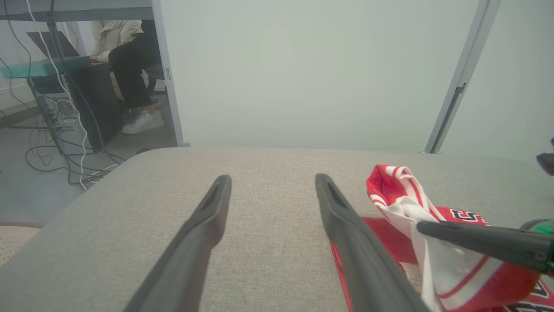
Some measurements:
The estimated distance from the point at (447, 70) to the person at (125, 60) is 1886 mm.
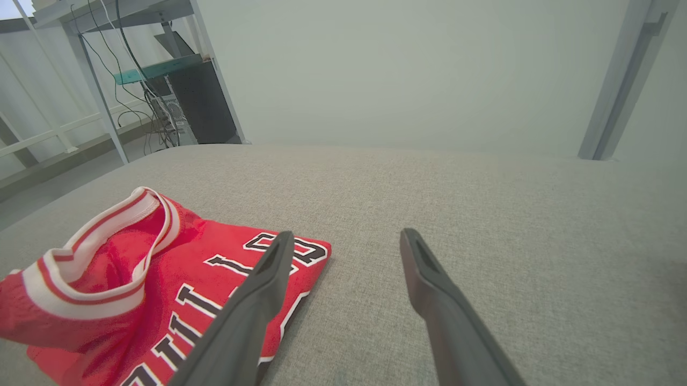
The estimated distance from the garment at (139, 283) to the point at (190, 84) is 1465 mm.
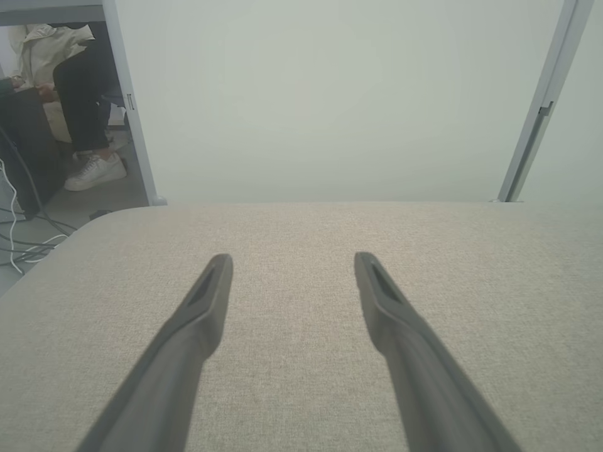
The estimated distance from the point at (470, 262) to the point at (44, 184) is 1513 mm.
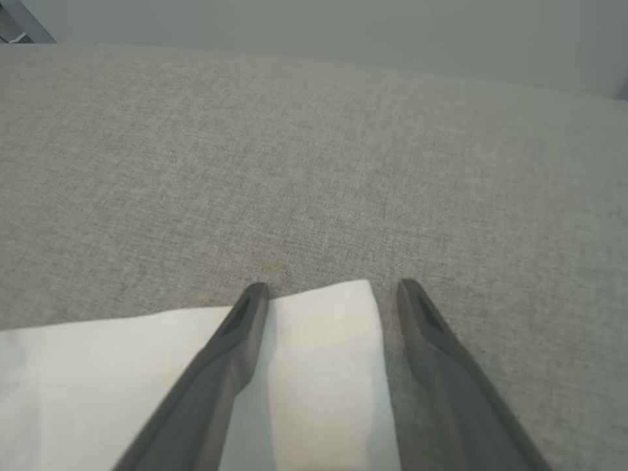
The estimated distance from the point at (131, 233) to the cloth at (330, 163) is 84 mm.
